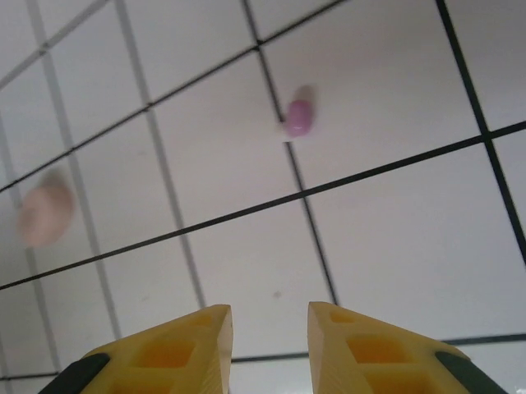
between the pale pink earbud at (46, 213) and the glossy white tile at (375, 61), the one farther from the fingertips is the pale pink earbud.
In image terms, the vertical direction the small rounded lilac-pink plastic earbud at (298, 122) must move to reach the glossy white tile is up.
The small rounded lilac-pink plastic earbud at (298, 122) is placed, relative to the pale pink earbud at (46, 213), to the right in this shot.
